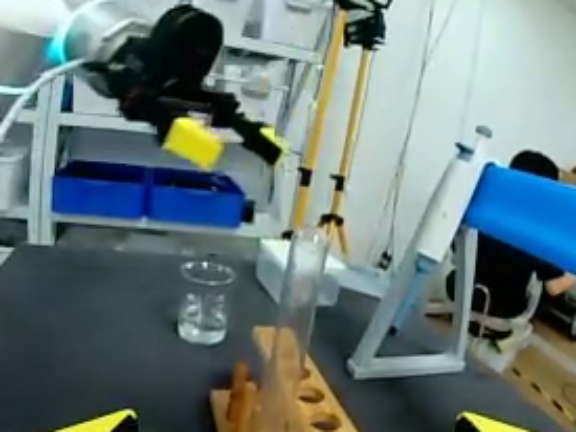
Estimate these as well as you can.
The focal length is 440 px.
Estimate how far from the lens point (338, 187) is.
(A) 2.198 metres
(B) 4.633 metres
A
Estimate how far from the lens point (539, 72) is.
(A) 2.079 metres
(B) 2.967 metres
B
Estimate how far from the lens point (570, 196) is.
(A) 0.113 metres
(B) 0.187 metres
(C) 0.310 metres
C
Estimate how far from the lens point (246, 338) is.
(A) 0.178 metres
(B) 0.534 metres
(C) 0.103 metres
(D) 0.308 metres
B
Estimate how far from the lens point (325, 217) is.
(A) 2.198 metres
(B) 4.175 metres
A
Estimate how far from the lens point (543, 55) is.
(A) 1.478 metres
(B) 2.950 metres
B
